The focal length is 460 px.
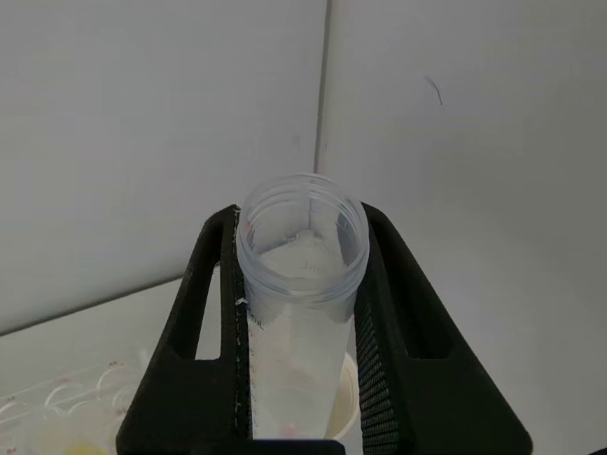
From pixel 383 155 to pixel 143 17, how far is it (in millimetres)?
174

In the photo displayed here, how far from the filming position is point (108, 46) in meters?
0.268

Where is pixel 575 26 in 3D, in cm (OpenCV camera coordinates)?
(9.4, -7.0, 17.0)

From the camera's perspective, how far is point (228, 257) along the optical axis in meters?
0.147

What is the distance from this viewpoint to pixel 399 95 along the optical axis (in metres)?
0.276

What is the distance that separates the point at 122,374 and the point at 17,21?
0.245m

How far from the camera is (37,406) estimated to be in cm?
30.4

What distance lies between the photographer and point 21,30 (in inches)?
9.42

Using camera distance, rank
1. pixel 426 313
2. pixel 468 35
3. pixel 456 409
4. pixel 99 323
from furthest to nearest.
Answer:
pixel 99 323
pixel 468 35
pixel 426 313
pixel 456 409

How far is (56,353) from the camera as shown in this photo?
0.393m

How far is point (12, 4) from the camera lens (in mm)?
229

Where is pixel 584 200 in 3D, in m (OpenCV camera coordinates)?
(0.107, -0.010, 0.186)

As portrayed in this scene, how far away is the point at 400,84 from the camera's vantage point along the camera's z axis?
0.272 m

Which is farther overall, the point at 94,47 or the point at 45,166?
the point at 45,166

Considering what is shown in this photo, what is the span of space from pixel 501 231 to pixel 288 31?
0.636 ft

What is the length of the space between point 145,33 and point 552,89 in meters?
0.220

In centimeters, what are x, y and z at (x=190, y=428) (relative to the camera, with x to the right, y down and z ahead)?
(-2.4, 4.3, 9.3)

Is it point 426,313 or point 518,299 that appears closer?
point 426,313

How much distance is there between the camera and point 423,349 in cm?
12.6

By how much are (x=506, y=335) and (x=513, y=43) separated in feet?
0.486

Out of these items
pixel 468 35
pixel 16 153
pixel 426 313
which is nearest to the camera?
pixel 426 313

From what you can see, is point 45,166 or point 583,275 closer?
point 583,275

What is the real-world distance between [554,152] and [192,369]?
165 mm
